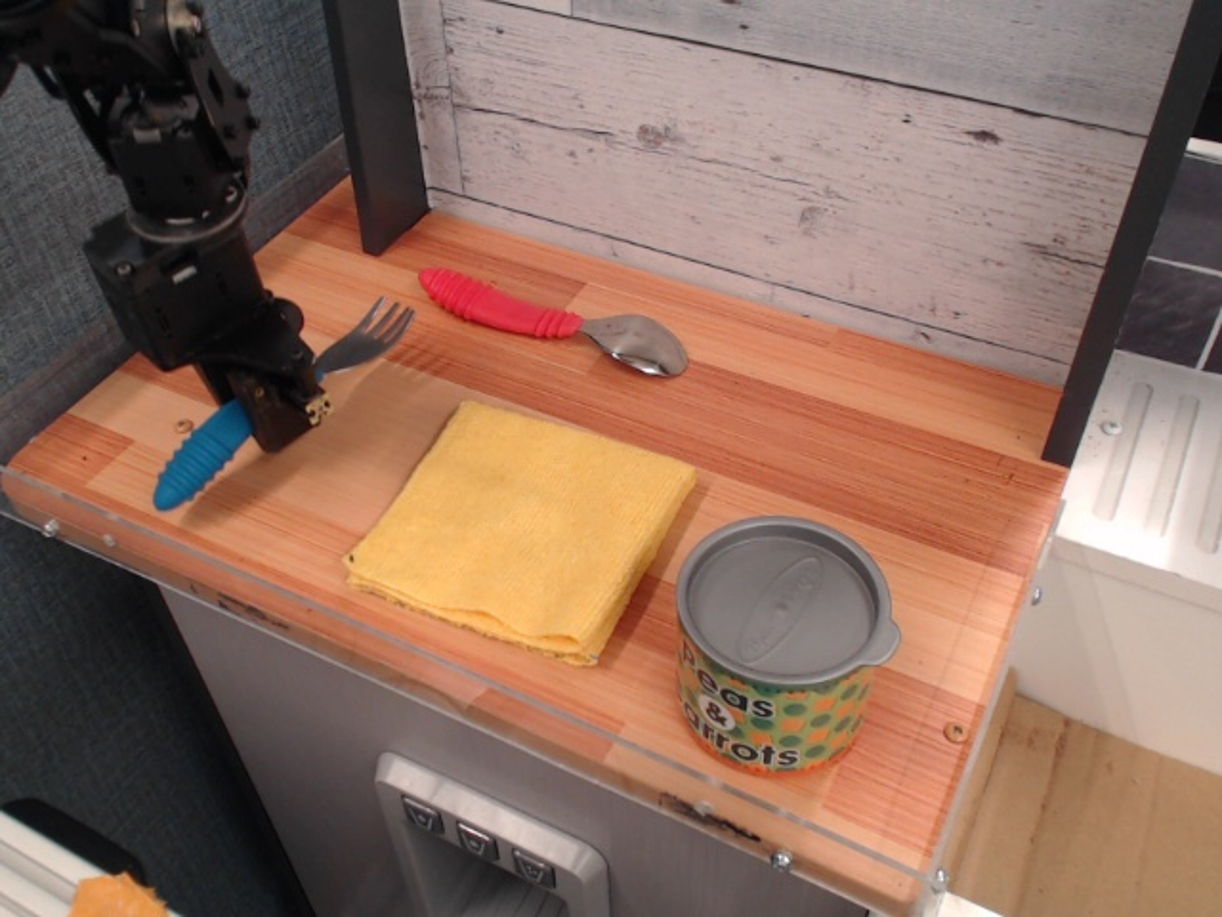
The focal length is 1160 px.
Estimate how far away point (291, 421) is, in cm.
46.6
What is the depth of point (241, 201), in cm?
39.9
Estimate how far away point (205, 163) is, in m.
0.380
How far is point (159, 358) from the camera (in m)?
0.411
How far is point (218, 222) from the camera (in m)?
0.392
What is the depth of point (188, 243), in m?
0.390
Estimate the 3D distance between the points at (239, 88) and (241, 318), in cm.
8.1
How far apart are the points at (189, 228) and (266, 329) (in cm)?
4.7
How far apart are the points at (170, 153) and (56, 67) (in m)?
0.040
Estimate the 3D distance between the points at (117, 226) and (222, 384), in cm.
9.4
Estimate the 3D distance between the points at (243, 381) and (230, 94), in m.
0.102
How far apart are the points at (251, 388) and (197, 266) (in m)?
0.051
